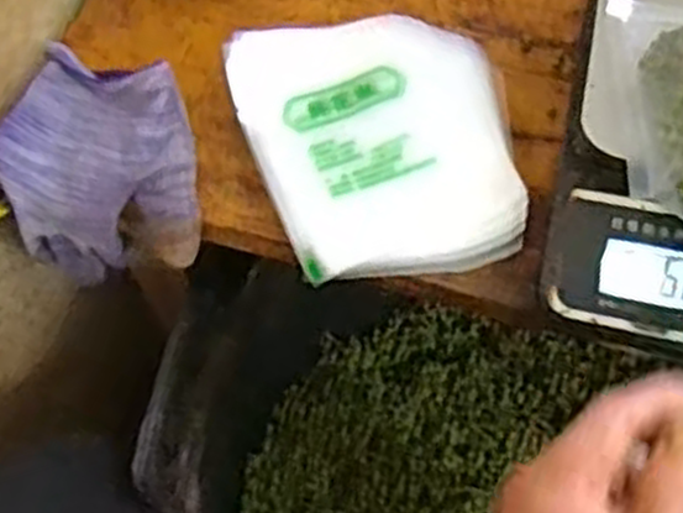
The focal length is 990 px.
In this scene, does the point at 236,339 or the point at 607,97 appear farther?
the point at 236,339

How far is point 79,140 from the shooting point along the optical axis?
531 millimetres

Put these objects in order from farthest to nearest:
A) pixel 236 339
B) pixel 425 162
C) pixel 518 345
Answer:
1. pixel 518 345
2. pixel 236 339
3. pixel 425 162

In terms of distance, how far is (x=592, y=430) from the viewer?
0.36 metres

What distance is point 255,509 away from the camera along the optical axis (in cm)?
61.4

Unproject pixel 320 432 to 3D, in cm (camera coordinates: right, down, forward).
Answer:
(-1.4, 11.3, 65.0)

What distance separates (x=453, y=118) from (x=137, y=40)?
7.83 inches

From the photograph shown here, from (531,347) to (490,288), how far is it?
257mm

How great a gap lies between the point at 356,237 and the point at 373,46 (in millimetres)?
118

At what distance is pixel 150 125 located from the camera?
1.703 feet

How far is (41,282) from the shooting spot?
618 mm

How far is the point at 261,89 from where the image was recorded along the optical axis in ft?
1.67

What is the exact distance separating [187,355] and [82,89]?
0.558 ft

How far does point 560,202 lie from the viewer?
1.503ft

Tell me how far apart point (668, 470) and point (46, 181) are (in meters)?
0.33

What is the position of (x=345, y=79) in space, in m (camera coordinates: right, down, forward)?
(0.002, -0.094, 0.521)

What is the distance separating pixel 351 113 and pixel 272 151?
1.92 inches

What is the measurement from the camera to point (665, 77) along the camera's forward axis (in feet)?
1.46

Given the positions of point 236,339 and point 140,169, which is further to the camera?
point 236,339

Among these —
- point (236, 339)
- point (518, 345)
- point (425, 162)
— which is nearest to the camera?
point (425, 162)

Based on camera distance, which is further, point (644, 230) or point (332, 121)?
point (332, 121)

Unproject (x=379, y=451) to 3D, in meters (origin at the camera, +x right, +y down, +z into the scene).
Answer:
(0.024, 0.125, 0.651)

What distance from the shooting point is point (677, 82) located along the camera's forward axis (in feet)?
1.43
